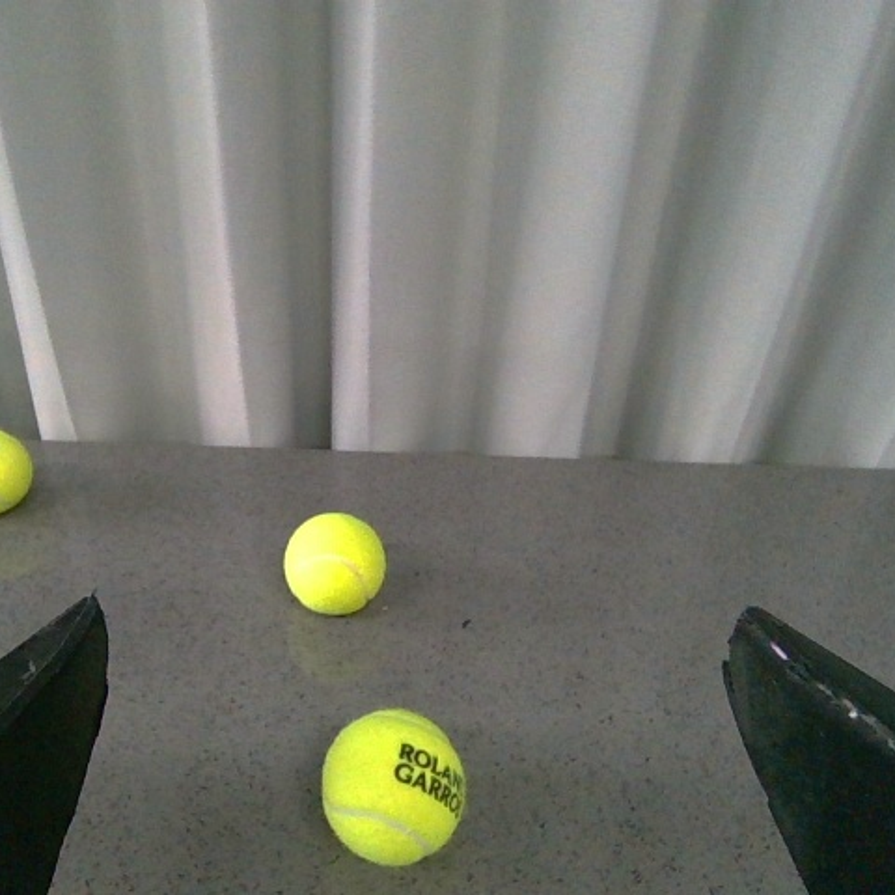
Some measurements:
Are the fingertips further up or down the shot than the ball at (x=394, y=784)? up
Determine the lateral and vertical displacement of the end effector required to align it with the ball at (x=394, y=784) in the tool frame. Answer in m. right 0.014, down 0.222
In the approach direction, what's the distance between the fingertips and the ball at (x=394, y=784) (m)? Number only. 0.137
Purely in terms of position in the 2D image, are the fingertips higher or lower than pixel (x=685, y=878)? higher
